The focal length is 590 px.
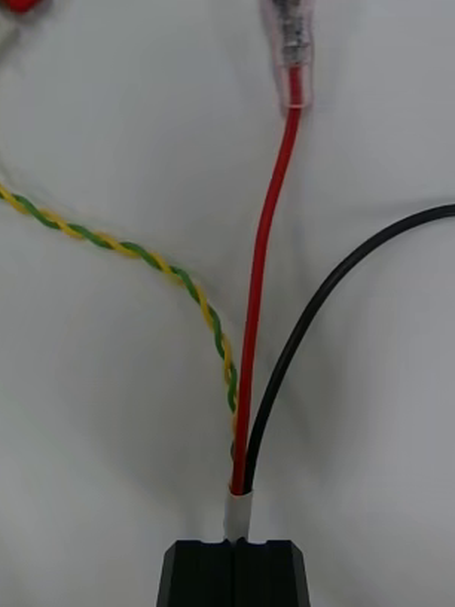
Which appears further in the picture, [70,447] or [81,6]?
[70,447]

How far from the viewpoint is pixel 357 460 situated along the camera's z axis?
113 mm

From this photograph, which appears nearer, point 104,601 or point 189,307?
point 189,307

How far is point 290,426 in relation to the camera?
112mm

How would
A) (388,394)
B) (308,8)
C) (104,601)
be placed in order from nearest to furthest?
1. (308,8)
2. (388,394)
3. (104,601)

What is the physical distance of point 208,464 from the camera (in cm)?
11.6

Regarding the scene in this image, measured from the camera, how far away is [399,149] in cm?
9.3

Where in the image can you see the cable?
(256, 287)

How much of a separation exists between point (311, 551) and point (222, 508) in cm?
2.1

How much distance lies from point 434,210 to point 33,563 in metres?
0.109

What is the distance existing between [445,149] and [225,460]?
6.9cm

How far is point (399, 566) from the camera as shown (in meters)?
0.121

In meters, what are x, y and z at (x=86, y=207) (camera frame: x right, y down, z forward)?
(-0.024, -0.017, 0.101)

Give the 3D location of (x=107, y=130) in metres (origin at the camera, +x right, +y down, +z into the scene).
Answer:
(-0.020, -0.029, 0.096)

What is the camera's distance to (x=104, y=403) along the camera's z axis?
11.4cm

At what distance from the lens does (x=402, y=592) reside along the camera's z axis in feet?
0.404

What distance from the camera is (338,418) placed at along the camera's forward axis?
4.35 inches
